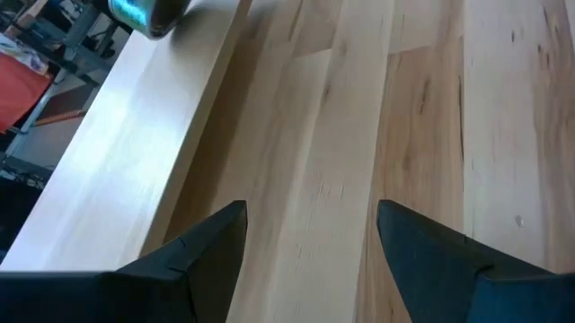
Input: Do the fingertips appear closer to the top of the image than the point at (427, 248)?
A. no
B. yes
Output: B
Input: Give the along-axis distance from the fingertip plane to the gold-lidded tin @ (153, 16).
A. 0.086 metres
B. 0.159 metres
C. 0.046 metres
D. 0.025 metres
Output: B
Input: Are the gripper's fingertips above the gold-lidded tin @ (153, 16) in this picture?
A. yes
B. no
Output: B
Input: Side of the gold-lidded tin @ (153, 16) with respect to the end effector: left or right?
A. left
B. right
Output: A
